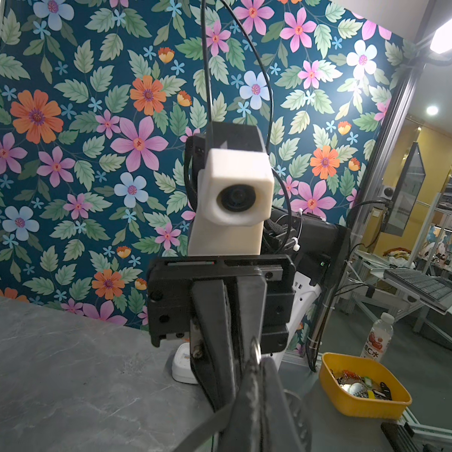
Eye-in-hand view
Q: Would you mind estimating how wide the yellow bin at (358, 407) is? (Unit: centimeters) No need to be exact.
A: 26
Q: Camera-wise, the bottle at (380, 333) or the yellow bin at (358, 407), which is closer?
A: yellow bin
